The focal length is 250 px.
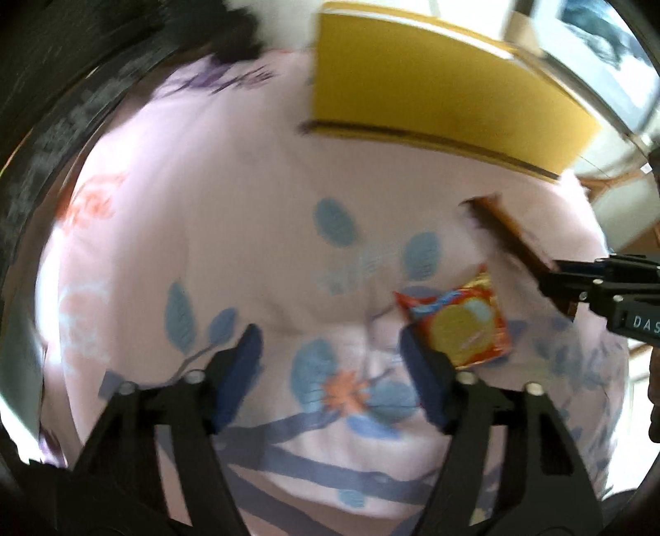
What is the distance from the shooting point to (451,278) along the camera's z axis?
0.159 m

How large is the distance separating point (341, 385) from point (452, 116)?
23.0cm

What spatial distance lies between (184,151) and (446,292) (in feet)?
0.874

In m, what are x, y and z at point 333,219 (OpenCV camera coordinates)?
(0.002, -0.028, 0.176)

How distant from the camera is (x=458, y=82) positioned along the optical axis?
150 mm

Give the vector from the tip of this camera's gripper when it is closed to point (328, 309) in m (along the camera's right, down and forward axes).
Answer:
(0.000, -0.006, 0.016)

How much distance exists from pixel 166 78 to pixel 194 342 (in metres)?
0.479

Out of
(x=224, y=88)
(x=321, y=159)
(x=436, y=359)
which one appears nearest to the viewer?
(x=436, y=359)

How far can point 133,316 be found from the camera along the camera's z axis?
13.4 centimetres

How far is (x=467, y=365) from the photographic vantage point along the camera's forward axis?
0.128 meters

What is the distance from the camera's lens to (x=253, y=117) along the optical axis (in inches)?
9.33

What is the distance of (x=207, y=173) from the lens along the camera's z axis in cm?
19.5

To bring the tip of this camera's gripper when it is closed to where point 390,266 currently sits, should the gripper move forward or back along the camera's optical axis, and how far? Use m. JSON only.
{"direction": "forward", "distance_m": 0.031}

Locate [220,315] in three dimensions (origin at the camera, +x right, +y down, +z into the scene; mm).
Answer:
(-66, 33, 141)

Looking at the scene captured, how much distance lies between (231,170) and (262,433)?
198 millimetres

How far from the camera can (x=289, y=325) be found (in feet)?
0.463

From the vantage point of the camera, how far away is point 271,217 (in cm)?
17.5

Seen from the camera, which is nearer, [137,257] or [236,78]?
[137,257]

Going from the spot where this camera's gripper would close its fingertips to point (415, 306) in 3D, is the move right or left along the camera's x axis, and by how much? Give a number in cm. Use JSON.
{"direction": "right", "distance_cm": 5.3}

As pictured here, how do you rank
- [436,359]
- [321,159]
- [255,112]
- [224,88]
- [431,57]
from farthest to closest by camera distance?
[224,88] → [255,112] → [321,159] → [431,57] → [436,359]

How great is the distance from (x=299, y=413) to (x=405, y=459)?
68 millimetres

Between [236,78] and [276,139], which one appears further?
[236,78]

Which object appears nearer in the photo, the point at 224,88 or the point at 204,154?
the point at 204,154

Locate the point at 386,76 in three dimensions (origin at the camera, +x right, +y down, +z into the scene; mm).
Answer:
(44, -143, 157)

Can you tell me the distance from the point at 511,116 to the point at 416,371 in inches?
9.41

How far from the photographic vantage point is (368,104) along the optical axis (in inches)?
7.20

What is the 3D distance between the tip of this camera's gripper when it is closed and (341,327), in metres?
0.014
